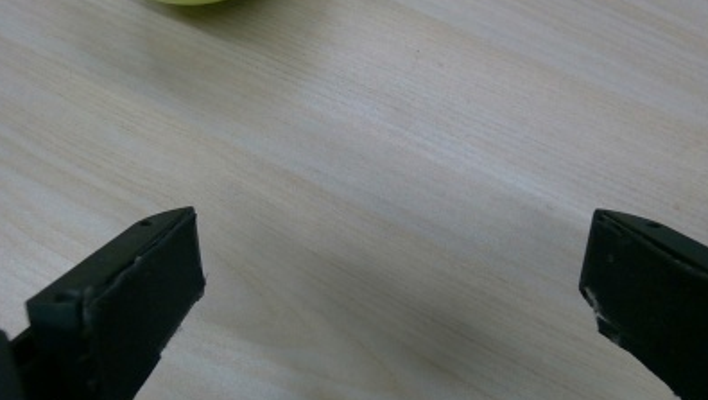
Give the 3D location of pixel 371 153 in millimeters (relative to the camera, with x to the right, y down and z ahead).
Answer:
(7, -17, 142)

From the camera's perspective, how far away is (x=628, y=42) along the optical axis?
150 mm

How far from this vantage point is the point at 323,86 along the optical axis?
0.484ft

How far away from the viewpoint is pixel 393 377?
5.03 inches

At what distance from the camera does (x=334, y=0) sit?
0.508 ft

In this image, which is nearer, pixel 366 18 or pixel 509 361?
pixel 509 361

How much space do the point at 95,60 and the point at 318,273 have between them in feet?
0.397

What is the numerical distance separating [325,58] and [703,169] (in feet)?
0.475

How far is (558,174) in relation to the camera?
0.460 ft

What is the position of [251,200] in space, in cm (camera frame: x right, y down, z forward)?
(-3.7, 0.0, 14.0)

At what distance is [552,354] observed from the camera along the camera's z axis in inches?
5.07

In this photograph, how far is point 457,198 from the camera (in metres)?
0.139

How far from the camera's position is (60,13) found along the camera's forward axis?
15.6 centimetres

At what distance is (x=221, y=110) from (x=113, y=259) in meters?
0.092

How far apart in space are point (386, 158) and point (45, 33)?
0.478 ft

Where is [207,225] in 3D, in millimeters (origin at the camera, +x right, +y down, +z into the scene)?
(-52, 9, 138)

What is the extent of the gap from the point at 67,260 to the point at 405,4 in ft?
0.519

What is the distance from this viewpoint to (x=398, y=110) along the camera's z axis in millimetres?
146

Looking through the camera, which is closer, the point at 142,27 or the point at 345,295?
the point at 345,295

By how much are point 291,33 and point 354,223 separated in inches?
3.12

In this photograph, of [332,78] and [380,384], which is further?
[332,78]
